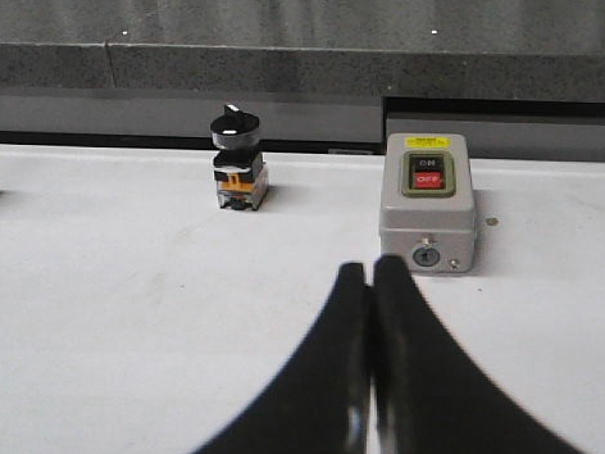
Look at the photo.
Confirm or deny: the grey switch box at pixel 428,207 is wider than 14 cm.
No.
